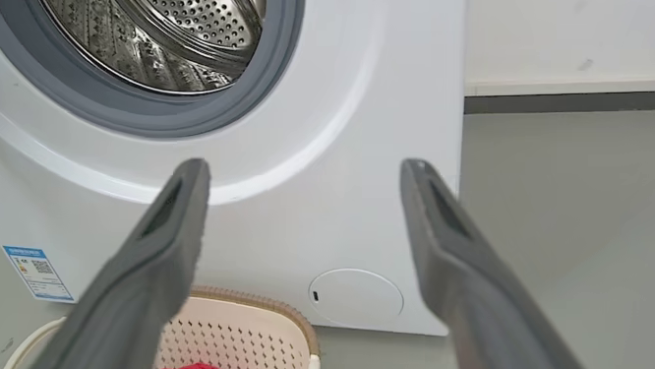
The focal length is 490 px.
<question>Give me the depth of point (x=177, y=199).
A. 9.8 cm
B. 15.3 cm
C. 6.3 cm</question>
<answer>A. 9.8 cm</answer>
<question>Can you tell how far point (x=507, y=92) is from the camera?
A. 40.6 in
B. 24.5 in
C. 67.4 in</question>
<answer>A. 40.6 in</answer>
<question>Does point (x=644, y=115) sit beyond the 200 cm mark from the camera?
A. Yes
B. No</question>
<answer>B. No</answer>
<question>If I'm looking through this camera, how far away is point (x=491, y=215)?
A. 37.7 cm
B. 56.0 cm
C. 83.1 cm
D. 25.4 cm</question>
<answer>C. 83.1 cm</answer>
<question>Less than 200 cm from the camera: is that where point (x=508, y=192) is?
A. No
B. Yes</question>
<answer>B. Yes</answer>
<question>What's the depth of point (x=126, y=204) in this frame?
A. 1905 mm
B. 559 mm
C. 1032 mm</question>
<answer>B. 559 mm</answer>
